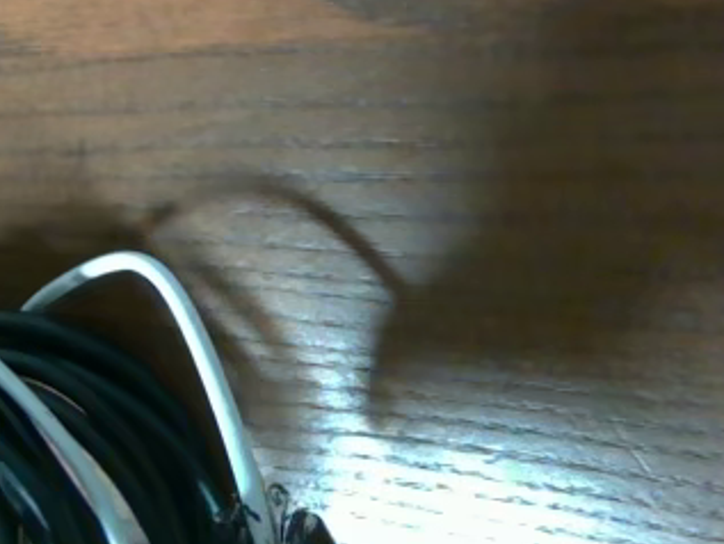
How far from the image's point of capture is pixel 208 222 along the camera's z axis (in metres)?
0.124

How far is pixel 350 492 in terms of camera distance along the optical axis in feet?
0.410

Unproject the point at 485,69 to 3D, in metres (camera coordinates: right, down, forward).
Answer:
(0.017, -0.028, 0.110)

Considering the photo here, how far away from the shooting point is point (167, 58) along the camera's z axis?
0.121m

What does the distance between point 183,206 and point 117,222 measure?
1.4cm

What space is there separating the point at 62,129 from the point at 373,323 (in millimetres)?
66

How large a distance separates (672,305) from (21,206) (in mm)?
111

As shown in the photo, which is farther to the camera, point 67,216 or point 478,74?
point 67,216

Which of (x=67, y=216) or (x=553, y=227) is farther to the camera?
(x=67, y=216)

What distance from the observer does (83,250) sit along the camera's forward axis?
13.1 centimetres

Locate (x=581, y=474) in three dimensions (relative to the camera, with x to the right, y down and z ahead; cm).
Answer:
(3.2, 3.0, 11.5)

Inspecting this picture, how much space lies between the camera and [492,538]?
0.394ft

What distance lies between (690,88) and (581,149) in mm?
15

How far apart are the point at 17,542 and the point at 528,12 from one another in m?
0.121

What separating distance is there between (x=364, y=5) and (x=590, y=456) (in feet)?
0.244

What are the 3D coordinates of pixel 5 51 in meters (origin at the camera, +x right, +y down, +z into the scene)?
(-0.065, -0.040, 0.129)

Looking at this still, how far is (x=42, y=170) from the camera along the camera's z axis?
0.131 meters

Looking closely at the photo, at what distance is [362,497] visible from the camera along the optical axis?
125 mm

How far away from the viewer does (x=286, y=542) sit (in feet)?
0.266

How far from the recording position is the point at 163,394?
0.128 metres
